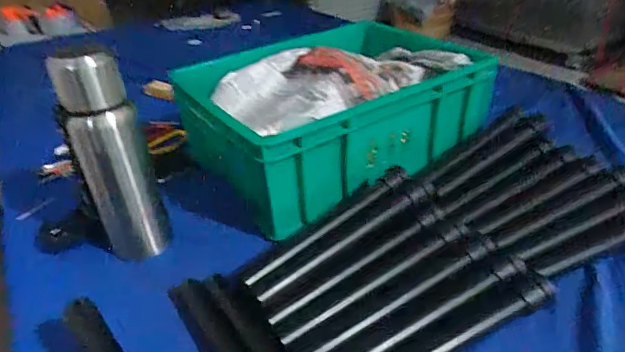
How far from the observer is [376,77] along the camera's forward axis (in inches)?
24.18

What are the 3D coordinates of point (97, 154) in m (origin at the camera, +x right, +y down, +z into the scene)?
(-0.226, -0.022, 0.453)

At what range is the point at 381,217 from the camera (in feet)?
1.638

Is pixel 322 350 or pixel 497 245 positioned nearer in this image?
pixel 322 350

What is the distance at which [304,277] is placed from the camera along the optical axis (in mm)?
439

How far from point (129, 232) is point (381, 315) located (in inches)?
12.06

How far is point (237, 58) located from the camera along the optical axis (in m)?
0.690

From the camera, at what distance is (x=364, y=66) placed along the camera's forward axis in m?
0.618

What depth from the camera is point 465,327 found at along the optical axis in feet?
1.298

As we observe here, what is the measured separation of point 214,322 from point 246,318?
0.112 feet

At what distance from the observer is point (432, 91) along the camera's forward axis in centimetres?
56.5

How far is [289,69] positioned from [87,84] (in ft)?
1.109

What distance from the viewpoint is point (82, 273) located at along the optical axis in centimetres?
52.5

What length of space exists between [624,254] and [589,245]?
31mm

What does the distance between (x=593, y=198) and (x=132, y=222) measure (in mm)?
560

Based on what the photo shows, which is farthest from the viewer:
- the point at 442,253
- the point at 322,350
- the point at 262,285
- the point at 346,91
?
the point at 346,91

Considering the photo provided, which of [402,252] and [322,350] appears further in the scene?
[402,252]

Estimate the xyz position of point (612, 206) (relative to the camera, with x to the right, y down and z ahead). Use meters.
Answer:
(0.359, 0.037, 0.516)

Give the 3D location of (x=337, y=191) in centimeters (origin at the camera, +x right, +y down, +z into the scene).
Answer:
(3.2, 2.1, 56.1)

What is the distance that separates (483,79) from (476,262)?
0.929 ft

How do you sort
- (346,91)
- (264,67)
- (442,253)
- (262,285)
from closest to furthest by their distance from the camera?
1. (262,285)
2. (442,253)
3. (346,91)
4. (264,67)

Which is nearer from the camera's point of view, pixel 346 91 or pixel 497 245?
pixel 497 245

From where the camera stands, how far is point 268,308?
16.48 inches
